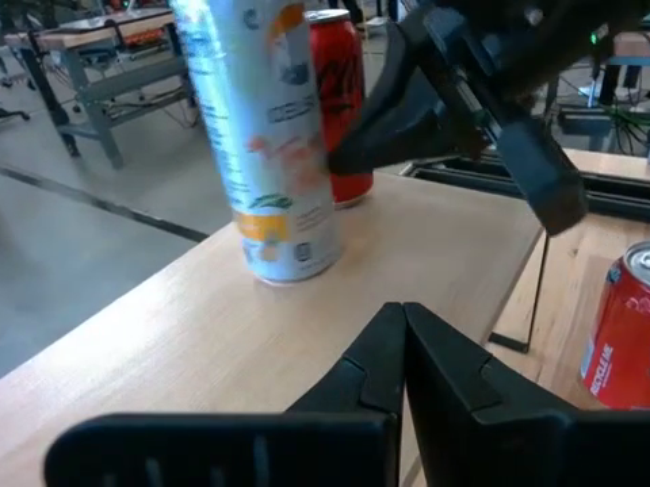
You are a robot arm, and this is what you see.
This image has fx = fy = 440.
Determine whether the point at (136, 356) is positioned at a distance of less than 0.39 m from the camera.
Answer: Yep
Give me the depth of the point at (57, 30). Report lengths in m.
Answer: 2.928 m
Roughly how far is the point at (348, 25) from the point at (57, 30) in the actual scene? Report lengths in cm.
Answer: 338.9 cm
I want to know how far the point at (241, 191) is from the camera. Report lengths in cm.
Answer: 22.9 cm
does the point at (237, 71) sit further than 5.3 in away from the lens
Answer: Yep
